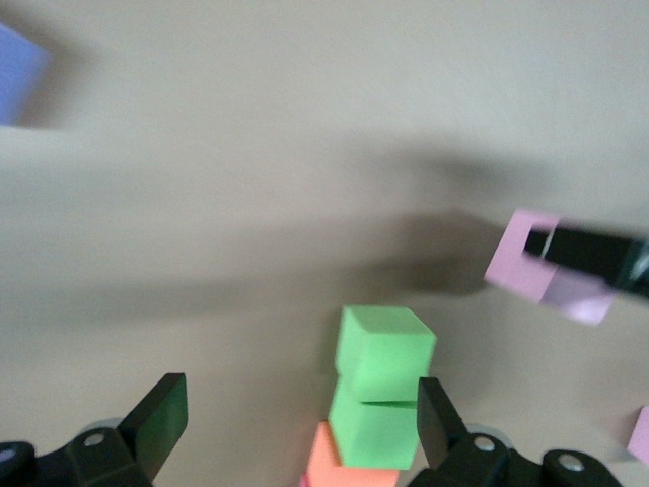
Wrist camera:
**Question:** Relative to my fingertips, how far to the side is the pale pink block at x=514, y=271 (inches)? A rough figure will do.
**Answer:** 6 inches to the right

